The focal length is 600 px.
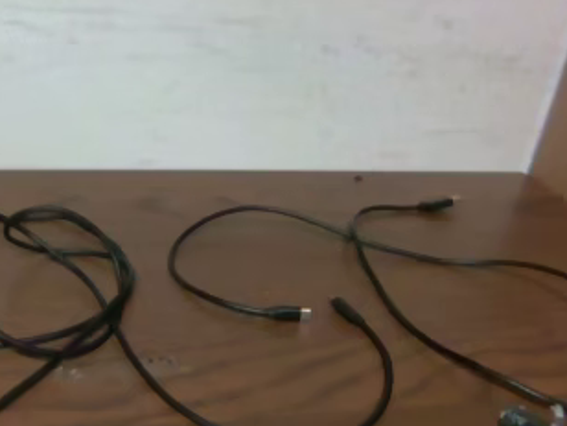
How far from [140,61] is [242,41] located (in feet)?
0.322

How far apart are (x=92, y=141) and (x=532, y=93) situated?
0.474 m

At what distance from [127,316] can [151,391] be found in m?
0.073

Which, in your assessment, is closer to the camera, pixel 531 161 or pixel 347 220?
pixel 347 220

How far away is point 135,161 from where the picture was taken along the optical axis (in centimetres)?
60.1

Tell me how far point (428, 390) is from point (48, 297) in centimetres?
25.5

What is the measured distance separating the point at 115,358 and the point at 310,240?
0.751ft

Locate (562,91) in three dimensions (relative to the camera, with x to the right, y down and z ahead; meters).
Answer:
(0.290, -0.127, 0.706)

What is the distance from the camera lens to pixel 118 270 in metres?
0.434

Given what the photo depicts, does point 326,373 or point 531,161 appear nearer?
point 326,373

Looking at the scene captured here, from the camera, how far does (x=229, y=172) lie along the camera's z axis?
634 millimetres

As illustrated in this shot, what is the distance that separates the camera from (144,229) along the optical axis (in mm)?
500

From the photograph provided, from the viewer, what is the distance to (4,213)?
19.02 inches

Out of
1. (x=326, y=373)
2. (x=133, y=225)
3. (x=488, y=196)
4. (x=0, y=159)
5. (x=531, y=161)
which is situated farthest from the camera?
(x=531, y=161)

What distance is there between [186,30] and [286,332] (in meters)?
0.307

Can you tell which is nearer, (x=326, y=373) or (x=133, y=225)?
(x=326, y=373)

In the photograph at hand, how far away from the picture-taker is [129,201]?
0.542 m

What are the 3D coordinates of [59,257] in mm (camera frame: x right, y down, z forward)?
(-171, 33, 436)

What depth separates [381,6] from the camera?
610mm

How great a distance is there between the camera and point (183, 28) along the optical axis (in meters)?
0.557

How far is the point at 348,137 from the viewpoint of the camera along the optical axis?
0.665 metres

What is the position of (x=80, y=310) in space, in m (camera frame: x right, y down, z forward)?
(-0.138, 0.066, 0.386)

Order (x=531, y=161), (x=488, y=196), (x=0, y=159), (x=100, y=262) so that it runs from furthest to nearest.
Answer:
(x=531, y=161) > (x=488, y=196) > (x=0, y=159) > (x=100, y=262)
